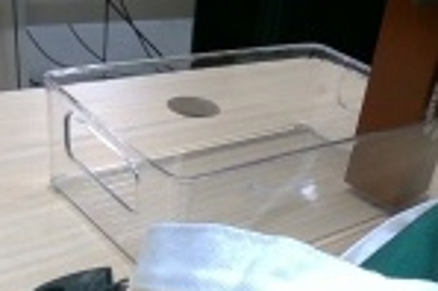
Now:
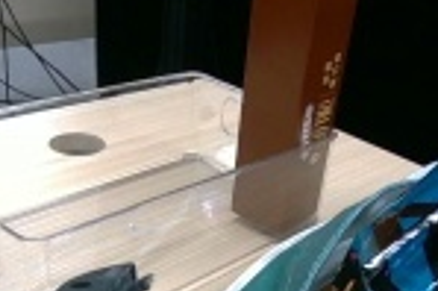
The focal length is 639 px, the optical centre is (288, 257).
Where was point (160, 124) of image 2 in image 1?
[278, 93]
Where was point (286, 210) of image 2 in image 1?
[400, 185]
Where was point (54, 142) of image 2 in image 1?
[172, 103]
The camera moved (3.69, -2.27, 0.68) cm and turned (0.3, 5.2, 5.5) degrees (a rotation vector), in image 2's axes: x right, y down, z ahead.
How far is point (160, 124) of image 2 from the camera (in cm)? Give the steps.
Same point in image 1: (278, 93)
Lens distortion: small
Without the rotation = (278, 93) rotated by (-0.3, -5.2, -5.5) degrees = (204, 100)
Shift in x = 204 - 160 = 44 px
Pixels from centre = 204 - 288 = -84 px
Depth = (focal length * move right - pixels from centre * move ahead) / shift = (639 * 3.69 - (-84) * 0.68) / 44 = (2357.91 - (-57.12)) / 44 = 2415.03 / 44 = 54.9 cm
